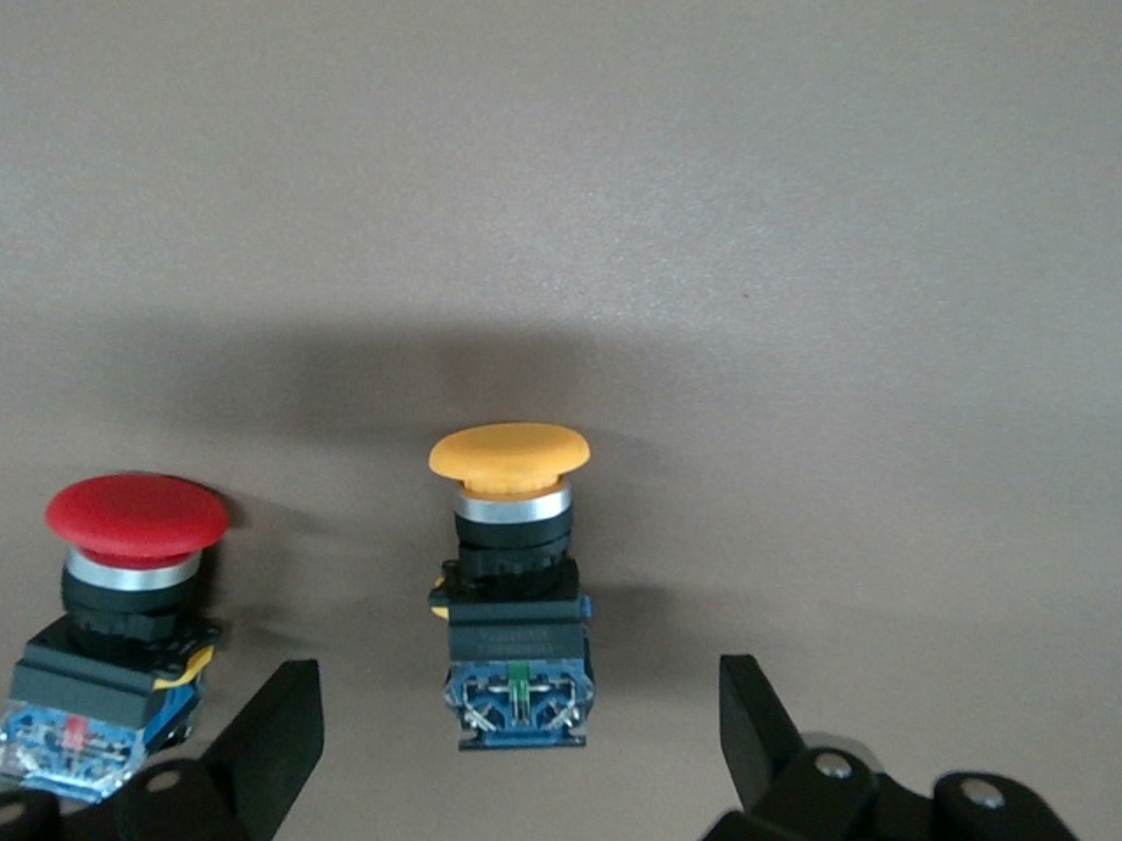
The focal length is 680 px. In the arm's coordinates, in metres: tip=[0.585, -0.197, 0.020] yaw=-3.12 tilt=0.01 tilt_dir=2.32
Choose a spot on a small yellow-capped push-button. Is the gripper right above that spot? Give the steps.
Small yellow-capped push-button: at (511, 587)
Where the gripper would land: (521, 662)
Error right in the image ≈ -0.002 m
Error up in the image ≈ 0.019 m
Image right, in the arm's axes = (cos(yaw), sin(yaw)) = (cos(-3.12), sin(-3.12)) = (-1.000, -0.022)
Image up, in the arm's axes = (-sin(yaw), cos(yaw)) = (0.022, -1.000)
Move = error right * image right + error up * image up = -0.002 * (-1.000, -0.022) + 0.019 * (0.022, -1.000) = (0.002, -0.019) m
Target = tip + move = (0.585, -0.197) + (0.002, -0.019) = (0.587, -0.216) m
Length of the move = sqrt(0.002^2 + (-0.019)^2) = 0.019 m
Lined up (within 0.02 m)? 0.019 < 0.02, so yes
